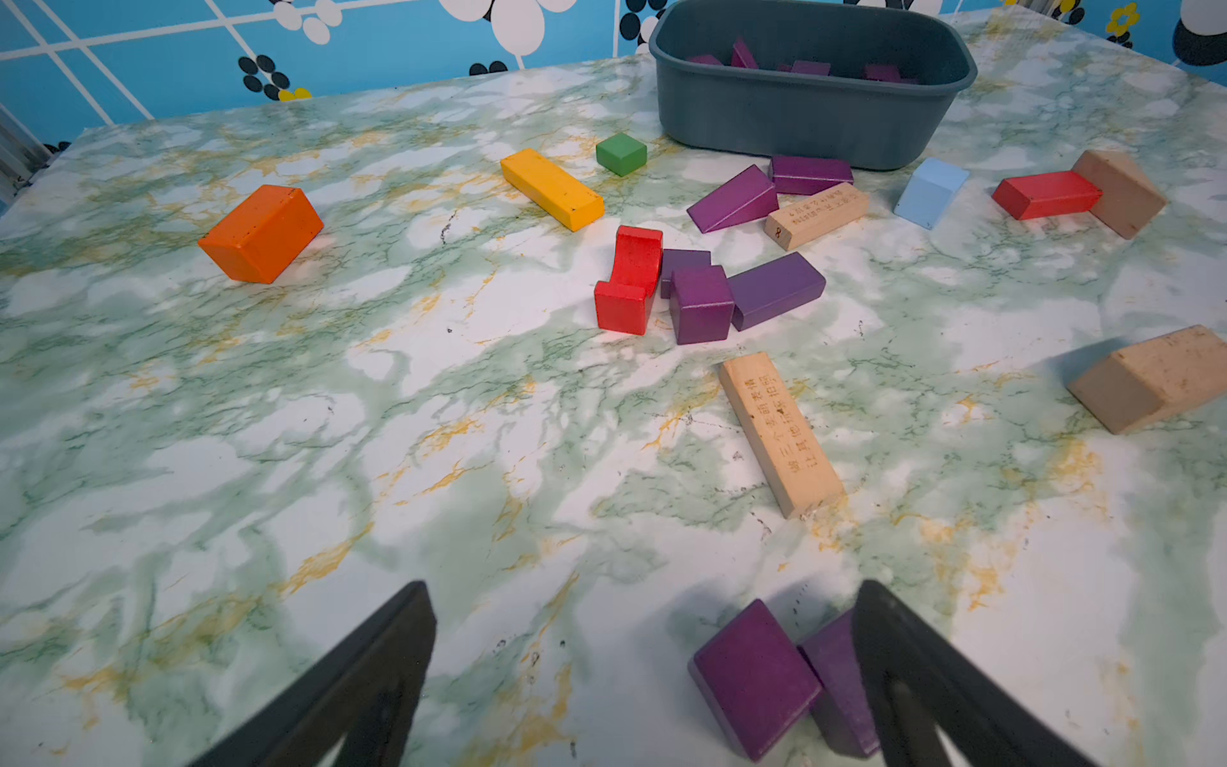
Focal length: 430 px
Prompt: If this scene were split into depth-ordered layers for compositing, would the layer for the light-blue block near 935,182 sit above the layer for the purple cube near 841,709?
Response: no

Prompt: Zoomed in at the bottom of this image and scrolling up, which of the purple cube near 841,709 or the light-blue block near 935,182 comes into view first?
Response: the purple cube

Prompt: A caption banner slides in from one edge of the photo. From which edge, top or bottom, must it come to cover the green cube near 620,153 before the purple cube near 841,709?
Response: top

